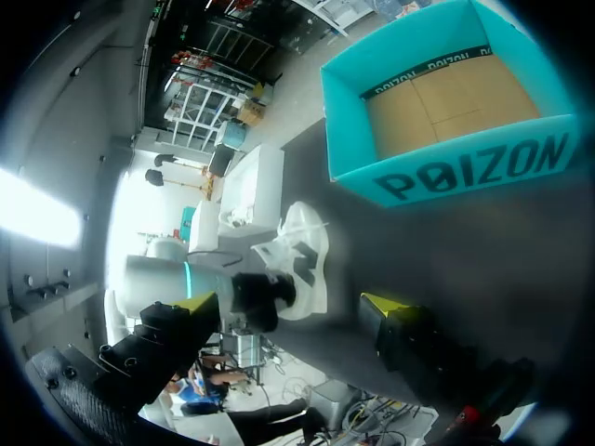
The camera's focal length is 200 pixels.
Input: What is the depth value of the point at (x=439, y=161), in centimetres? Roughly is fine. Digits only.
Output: 16
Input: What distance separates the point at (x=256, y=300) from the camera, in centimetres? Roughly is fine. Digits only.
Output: 34
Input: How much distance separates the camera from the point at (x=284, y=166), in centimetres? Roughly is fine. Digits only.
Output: 66
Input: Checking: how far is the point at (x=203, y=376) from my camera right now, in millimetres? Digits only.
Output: 1456
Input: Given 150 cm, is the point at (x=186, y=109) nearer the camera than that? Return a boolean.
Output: false
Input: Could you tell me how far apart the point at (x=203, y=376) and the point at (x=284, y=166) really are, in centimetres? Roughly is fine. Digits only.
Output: 219
